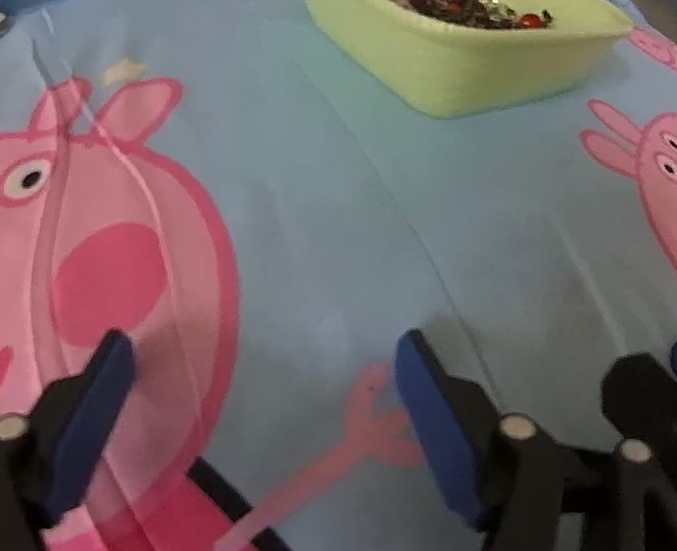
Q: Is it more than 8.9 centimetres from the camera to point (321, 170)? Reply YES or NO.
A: YES.
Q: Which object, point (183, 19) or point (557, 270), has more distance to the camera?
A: Point (183, 19).
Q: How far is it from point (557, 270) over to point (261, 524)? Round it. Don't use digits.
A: Thirteen centimetres.
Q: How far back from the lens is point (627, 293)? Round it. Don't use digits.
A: Fifteen centimetres.
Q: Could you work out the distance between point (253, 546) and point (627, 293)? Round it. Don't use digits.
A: Sixteen centimetres.
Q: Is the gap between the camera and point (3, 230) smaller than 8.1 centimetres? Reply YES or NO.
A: NO.
